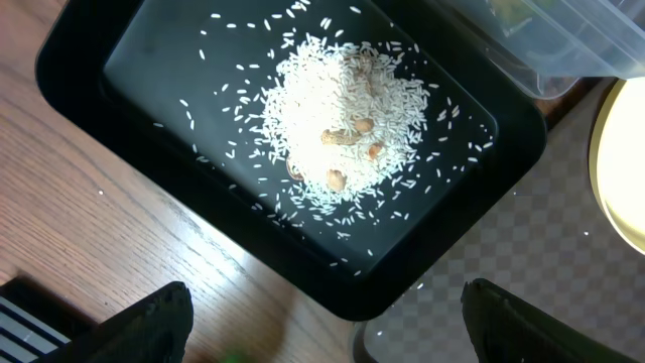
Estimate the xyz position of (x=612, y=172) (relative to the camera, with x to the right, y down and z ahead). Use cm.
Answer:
(21.1, -0.7, 23.7)

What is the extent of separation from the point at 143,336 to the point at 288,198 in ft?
0.58

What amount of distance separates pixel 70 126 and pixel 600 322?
451 millimetres

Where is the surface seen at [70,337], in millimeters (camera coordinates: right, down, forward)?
(-212, 129, 268)

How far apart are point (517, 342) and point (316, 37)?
0.673 ft

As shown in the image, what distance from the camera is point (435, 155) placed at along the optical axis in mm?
239

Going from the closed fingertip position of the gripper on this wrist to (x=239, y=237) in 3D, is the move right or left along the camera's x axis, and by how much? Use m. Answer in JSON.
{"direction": "left", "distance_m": 0.057}

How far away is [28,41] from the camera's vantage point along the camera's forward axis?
8.88 inches

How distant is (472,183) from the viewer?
240 millimetres

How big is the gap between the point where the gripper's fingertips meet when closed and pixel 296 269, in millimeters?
148

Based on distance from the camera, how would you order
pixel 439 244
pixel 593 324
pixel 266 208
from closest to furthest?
pixel 439 244 < pixel 266 208 < pixel 593 324

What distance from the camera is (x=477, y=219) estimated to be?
0.714ft

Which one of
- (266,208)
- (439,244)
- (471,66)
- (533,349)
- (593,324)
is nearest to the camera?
(533,349)

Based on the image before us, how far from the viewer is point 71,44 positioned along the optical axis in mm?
200

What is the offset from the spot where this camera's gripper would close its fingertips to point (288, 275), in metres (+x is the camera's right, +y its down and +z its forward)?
(-0.024, 0.030, 0.129)

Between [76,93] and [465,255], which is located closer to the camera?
[76,93]

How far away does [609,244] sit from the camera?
0.26 m

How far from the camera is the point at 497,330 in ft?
0.25

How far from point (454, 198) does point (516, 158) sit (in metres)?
0.05

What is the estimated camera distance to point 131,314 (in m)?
0.07

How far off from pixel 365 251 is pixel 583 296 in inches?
7.30

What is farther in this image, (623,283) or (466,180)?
(623,283)

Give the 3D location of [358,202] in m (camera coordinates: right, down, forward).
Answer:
(0.025, 0.015, 0.249)

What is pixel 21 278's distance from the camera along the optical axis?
27.4 centimetres

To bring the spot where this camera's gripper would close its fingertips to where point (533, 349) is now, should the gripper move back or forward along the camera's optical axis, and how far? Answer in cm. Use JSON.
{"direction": "back", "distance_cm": 3.3}

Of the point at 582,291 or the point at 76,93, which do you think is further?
the point at 582,291

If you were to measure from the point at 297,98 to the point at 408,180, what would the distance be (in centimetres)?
10.1
